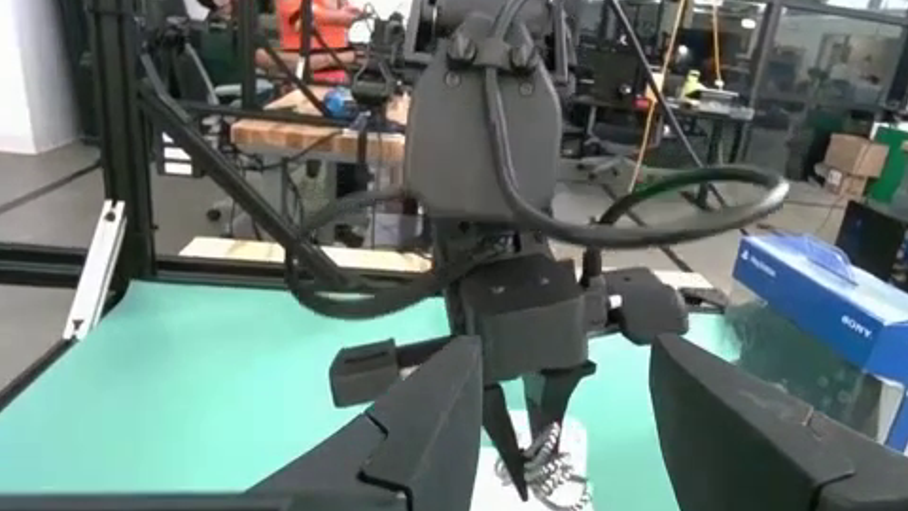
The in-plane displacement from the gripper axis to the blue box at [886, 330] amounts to 23.3 cm to the right and 13.1 cm down.
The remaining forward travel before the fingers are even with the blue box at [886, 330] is 27.4 cm.
